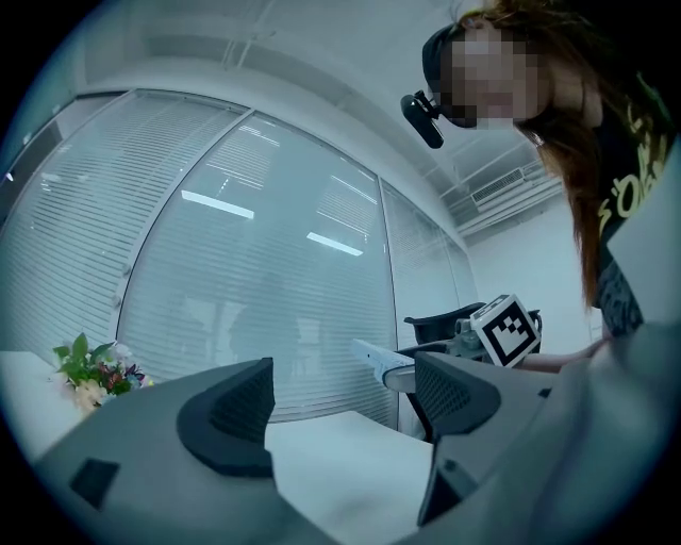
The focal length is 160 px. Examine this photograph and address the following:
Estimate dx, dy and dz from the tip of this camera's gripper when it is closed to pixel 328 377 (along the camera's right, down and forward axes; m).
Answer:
(-0.057, 0.332, 0.418)

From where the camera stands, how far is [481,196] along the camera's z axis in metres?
1.807

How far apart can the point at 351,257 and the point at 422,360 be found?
70.2cm

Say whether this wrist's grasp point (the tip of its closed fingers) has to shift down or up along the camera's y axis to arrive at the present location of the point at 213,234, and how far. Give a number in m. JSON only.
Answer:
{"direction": "up", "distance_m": 0.182}

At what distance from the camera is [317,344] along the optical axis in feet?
1.807

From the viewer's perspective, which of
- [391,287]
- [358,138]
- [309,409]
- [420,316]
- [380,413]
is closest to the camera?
[309,409]

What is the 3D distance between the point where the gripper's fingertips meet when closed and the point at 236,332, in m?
0.464

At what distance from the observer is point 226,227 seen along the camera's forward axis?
0.483 meters

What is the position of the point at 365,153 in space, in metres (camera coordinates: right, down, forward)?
(0.223, -1.107, 1.285)

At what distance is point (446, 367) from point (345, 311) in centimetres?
60.8

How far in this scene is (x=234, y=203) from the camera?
1.714 feet

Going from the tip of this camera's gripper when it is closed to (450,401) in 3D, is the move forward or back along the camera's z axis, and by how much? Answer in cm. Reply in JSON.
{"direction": "back", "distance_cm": 5.8}

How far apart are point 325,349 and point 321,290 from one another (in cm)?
22.8

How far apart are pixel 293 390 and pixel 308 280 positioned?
39.3 centimetres

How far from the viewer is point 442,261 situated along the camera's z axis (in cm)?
145.5

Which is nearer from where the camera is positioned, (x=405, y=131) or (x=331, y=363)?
(x=331, y=363)

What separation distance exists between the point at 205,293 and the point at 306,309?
338 mm

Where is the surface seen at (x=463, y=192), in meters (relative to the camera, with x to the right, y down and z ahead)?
(2.129, -1.410, 2.236)

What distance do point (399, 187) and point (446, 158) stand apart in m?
1.327

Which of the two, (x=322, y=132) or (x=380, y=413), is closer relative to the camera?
(x=380, y=413)

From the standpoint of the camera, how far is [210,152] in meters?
0.500

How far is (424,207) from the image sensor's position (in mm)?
1657

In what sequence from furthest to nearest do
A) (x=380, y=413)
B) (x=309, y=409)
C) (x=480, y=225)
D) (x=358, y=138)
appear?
1. (x=480, y=225)
2. (x=358, y=138)
3. (x=380, y=413)
4. (x=309, y=409)

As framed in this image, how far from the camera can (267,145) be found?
69.9cm

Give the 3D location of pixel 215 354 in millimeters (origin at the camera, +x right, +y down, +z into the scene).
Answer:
(-361, 237, 361)

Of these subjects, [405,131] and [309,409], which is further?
[405,131]

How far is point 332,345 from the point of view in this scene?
0.581 m
